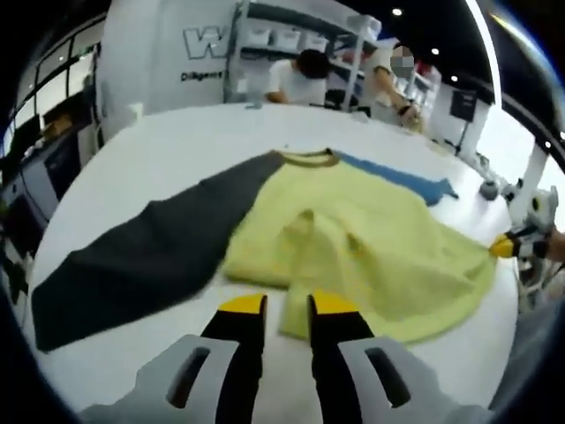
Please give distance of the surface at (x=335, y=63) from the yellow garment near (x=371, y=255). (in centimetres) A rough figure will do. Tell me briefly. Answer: Close to 244 cm.
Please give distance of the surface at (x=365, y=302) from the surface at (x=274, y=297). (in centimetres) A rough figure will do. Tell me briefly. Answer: Close to 8 cm.
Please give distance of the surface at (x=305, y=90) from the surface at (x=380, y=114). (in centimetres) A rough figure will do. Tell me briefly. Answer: Close to 64 cm.
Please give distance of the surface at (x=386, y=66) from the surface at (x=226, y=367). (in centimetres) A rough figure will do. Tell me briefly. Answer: Close to 166 cm.
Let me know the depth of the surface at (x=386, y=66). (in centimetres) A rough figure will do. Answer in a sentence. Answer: The camera is 95 cm from the surface at (x=386, y=66).
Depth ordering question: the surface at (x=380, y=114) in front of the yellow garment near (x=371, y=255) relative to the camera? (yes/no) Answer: No.
